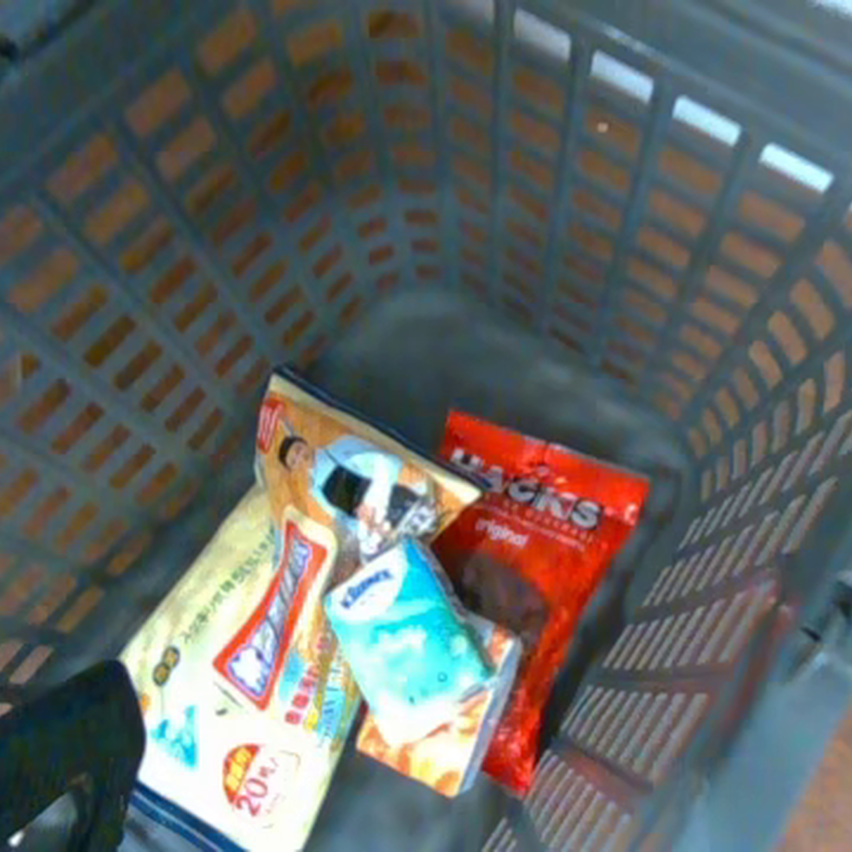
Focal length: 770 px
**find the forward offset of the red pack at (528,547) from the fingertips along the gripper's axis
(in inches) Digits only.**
9.9

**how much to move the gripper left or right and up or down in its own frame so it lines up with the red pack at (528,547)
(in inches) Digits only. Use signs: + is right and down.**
(0.1, 6.0)

